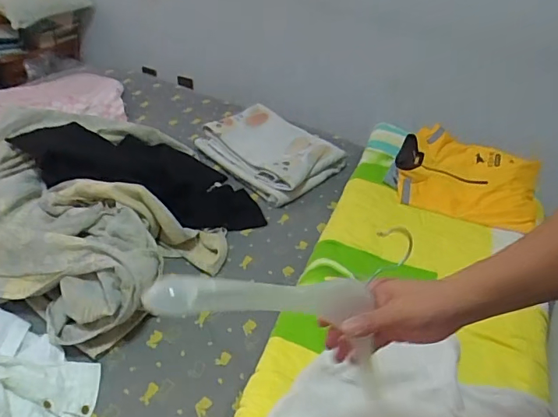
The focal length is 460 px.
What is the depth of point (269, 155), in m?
1.32
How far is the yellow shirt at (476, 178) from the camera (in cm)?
120.9
